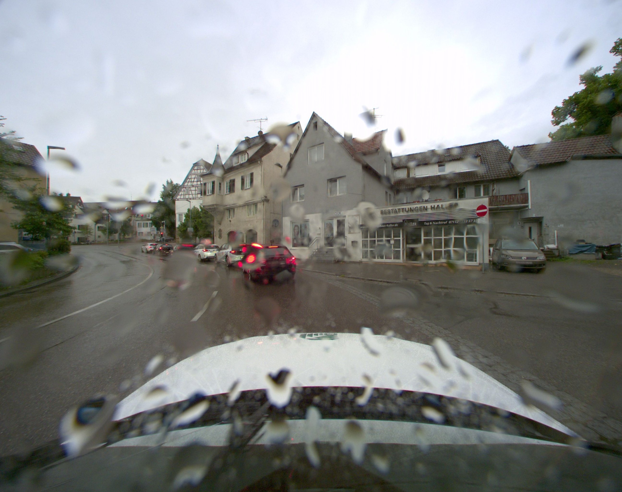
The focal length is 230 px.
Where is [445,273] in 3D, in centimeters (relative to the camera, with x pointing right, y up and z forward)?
(600, -129, 1073)

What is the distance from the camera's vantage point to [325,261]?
52.1 ft

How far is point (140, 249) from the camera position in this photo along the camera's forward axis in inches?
1404

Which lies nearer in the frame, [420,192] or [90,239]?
[420,192]

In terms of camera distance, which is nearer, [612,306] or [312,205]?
[612,306]

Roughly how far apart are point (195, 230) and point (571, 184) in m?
48.8

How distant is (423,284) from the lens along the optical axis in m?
8.13

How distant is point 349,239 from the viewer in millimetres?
16750

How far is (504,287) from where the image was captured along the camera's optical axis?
7.75 metres

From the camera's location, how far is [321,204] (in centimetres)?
1826

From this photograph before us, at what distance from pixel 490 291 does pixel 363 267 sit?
6312 mm

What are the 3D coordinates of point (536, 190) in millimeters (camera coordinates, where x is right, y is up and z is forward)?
(17558, 4255, 18478)

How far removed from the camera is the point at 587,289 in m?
7.89

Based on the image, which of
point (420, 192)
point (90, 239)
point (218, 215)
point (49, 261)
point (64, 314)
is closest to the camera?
point (64, 314)

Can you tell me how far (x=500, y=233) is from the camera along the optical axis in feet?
67.1

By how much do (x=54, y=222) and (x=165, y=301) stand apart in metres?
11.8

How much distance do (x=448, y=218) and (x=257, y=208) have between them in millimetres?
16664

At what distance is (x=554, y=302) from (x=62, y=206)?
21.7 m

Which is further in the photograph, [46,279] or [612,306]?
[46,279]

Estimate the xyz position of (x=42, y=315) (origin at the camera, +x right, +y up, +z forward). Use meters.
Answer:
(-6.38, -1.63, 5.45)

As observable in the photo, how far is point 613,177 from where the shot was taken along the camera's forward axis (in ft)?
54.1

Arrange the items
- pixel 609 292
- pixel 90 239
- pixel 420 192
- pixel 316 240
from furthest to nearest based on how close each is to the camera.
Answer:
1. pixel 90 239
2. pixel 420 192
3. pixel 316 240
4. pixel 609 292

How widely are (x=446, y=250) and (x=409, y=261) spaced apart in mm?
2177
